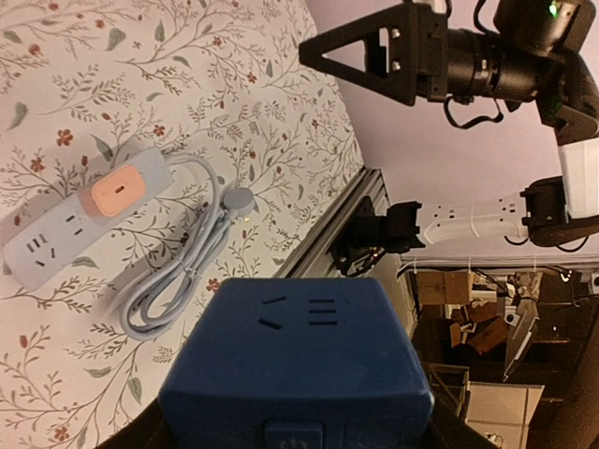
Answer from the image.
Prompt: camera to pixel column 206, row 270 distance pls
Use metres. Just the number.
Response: 0.35

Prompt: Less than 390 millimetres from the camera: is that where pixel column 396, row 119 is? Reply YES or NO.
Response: NO.

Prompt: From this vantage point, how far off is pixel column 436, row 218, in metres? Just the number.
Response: 0.50

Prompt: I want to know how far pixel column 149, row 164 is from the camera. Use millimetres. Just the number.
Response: 272

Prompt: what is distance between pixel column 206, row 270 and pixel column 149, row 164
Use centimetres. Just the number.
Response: 14

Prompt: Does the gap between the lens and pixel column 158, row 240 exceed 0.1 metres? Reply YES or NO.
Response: YES.

